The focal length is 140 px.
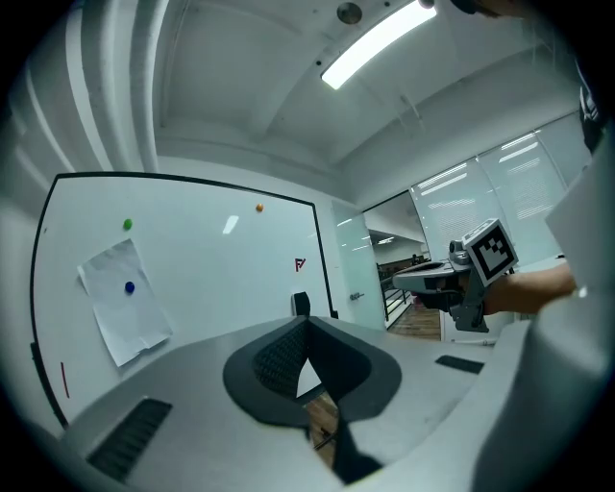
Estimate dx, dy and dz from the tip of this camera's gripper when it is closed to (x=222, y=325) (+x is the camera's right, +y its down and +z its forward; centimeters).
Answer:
(-27.2, 19.4, 26.9)

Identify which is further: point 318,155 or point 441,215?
point 318,155

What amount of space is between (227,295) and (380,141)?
315.8cm

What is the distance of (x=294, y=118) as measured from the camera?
1.750m

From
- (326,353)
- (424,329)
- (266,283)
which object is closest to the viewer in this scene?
(326,353)

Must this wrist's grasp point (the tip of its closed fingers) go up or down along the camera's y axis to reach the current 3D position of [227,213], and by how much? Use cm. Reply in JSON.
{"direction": "up", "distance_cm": 16.9}

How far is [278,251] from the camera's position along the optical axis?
1.895ft

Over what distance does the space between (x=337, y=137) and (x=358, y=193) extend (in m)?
1.108

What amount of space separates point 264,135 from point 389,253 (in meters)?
2.933

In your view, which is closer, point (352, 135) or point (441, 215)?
point (441, 215)

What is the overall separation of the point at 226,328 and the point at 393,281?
1.552ft

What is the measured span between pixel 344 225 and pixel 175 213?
6.947ft

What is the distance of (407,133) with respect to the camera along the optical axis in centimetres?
178.7

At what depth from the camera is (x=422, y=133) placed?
1618 mm

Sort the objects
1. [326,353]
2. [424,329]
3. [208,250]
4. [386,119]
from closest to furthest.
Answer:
[326,353] → [208,250] → [386,119] → [424,329]

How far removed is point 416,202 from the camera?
74.97 inches

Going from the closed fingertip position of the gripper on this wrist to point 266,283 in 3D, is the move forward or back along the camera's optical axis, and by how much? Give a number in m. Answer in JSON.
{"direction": "forward", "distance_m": 0.400}

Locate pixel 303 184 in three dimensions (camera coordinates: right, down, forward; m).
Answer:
(-0.070, -0.934, 2.097)

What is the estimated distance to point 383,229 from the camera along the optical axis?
253.7 cm

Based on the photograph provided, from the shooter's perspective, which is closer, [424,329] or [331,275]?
[331,275]

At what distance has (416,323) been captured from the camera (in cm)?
240.5

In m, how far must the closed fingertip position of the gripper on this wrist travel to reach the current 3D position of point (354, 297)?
1.891

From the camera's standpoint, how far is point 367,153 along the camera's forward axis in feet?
7.899

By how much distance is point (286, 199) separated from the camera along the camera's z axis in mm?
678

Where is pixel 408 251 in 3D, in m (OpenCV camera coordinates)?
(1.759, 0.099, 2.233)

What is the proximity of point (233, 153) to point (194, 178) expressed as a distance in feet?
4.873

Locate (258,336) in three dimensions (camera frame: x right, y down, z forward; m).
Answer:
(-0.028, 0.052, 0.072)
